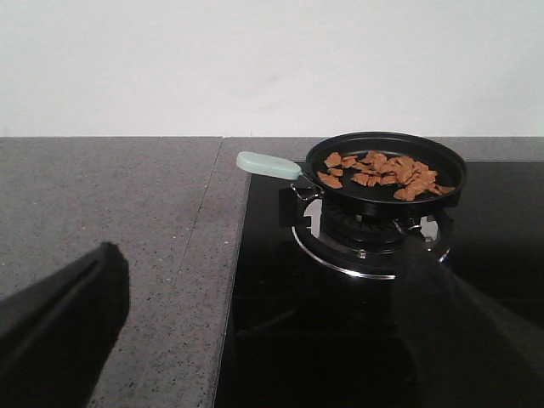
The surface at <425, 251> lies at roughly 101 millimetres from the camera.
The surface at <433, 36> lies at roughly 634 millimetres from the camera.
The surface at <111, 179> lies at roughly 601 millimetres from the camera.
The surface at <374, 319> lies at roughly 372 millimetres from the camera.
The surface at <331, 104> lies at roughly 691 millimetres from the camera.
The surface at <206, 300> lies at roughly 400 millimetres from the camera.
